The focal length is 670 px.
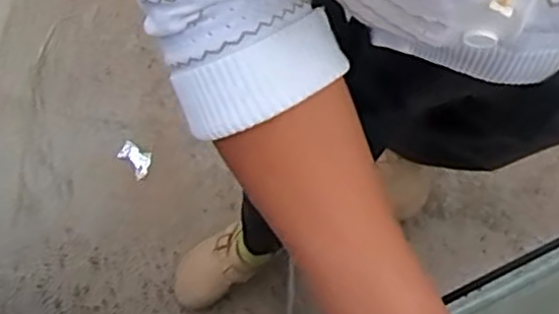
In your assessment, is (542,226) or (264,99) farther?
(542,226)

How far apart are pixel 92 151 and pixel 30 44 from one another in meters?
0.249

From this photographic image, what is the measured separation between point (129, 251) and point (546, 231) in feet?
2.482

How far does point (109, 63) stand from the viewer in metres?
1.300

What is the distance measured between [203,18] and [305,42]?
54mm

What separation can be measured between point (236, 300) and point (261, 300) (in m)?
0.046

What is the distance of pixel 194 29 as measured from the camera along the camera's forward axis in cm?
31.8

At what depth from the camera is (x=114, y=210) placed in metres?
1.261

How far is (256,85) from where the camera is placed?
322mm

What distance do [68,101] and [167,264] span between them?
1.205 ft

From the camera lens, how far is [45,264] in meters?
1.231

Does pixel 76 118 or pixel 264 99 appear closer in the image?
pixel 264 99

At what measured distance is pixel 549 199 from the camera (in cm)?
124.5

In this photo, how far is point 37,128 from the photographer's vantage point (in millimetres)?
1286

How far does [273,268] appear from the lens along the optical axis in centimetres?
124.7

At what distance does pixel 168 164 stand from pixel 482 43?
101.3 cm

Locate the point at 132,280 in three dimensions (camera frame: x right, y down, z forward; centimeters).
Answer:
(-26.5, 22.3, 123.8)

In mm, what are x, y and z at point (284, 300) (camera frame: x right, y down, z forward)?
(8, 257, 1233)

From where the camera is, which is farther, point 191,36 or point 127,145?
point 127,145

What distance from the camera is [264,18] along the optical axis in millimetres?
325

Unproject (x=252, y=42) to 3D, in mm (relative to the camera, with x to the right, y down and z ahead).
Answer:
(-13, -55, 321)
